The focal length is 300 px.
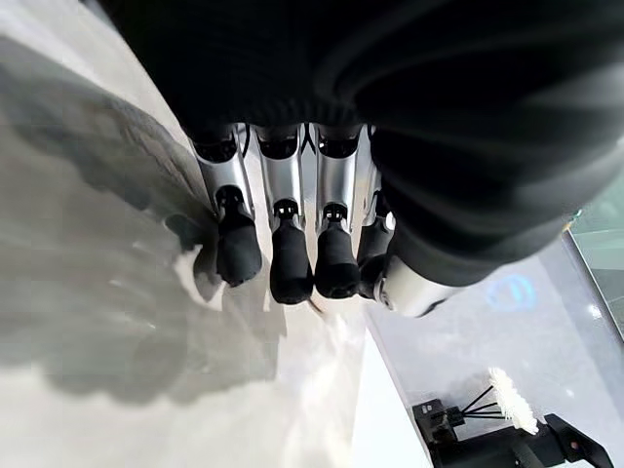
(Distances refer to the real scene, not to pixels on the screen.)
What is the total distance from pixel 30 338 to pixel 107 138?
70 millimetres

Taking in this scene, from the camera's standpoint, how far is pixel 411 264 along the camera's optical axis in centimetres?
9.0

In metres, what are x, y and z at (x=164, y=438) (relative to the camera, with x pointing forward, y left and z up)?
(0.081, 0.041, -0.049)

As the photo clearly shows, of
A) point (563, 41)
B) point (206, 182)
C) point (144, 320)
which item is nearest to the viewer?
point (563, 41)

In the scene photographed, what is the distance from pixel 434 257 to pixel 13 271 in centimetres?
9.6

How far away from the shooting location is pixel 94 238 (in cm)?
8.4

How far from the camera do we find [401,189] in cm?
7.0

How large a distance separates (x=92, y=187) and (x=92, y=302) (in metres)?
0.04

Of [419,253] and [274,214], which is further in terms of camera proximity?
[274,214]

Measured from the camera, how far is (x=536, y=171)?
0.05 metres

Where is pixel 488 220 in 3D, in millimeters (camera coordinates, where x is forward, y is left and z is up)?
(60, -34, 6)

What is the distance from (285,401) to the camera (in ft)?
0.34

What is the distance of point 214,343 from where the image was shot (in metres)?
0.11

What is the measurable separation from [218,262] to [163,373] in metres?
0.04

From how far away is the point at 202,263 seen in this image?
12.0cm

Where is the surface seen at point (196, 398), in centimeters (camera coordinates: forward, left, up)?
(9.5, 3.8, -4.6)

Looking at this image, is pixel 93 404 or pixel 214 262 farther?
pixel 214 262

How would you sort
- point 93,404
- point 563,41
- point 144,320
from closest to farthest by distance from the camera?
point 563,41, point 93,404, point 144,320

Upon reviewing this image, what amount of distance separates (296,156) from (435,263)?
0.07 m

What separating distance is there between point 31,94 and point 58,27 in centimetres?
3.9

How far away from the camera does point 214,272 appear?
0.407ft

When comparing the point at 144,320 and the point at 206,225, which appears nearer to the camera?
the point at 144,320

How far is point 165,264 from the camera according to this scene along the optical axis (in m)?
0.10
